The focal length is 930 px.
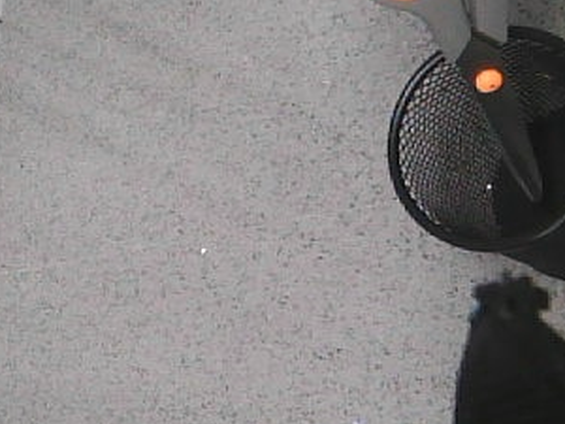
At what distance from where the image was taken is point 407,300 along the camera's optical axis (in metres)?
0.477

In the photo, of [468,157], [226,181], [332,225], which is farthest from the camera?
[226,181]

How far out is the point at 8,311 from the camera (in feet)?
2.146

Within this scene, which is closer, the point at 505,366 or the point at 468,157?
the point at 505,366

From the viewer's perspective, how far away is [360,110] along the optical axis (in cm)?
51.8

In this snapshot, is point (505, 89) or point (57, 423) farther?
point (57, 423)

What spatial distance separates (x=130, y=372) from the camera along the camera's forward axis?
57.5 cm

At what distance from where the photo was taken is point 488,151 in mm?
448

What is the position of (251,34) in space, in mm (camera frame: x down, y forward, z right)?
(-112, 579, -19)

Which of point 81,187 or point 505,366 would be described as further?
point 81,187

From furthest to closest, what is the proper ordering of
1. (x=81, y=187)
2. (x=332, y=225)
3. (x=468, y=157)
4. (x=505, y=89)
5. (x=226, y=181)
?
(x=81, y=187) > (x=226, y=181) > (x=332, y=225) > (x=468, y=157) > (x=505, y=89)

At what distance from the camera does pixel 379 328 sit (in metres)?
0.483

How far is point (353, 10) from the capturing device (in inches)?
21.10

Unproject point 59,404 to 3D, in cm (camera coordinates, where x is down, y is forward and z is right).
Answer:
(12.1, 60.5, -14.2)

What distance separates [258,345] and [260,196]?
8.4cm

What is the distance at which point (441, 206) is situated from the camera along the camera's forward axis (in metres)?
0.388

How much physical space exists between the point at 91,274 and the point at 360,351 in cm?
21.1

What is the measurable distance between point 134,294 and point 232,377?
9.5 centimetres

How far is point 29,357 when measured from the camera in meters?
0.631

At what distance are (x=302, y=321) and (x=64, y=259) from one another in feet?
0.659

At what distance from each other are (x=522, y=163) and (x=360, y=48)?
0.168m

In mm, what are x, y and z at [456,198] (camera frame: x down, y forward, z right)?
(-6, 411, 75)

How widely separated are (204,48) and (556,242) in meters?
0.311
